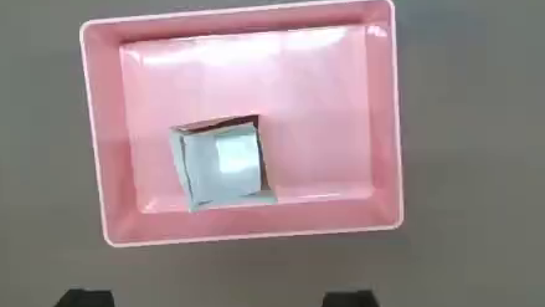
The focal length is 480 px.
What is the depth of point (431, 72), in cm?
58.4
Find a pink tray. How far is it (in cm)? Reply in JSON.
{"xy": [310, 67], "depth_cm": 58.6}
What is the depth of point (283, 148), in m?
0.601
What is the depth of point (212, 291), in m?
0.631
